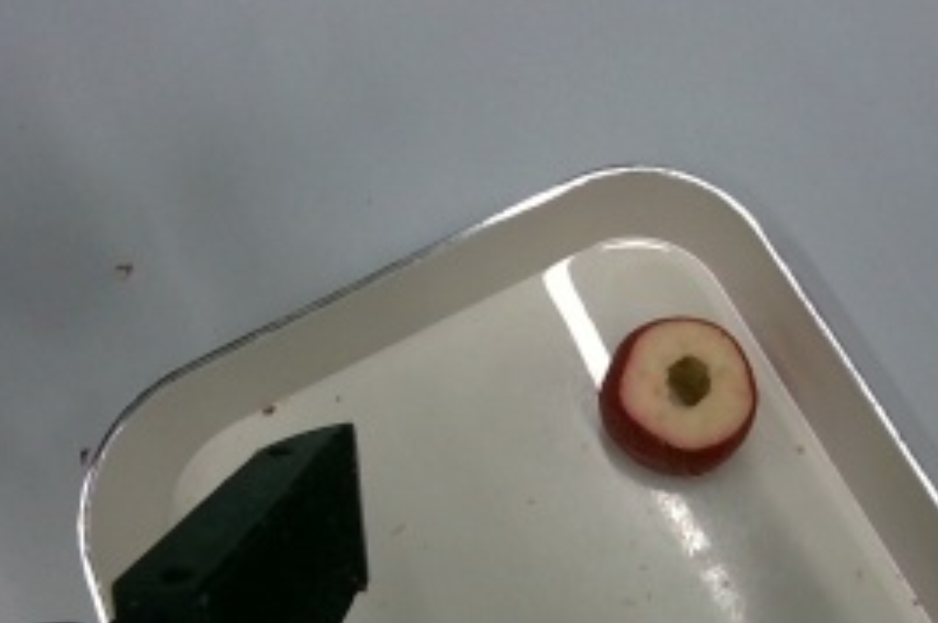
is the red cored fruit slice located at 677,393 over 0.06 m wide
No
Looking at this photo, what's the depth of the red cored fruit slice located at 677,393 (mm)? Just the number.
147
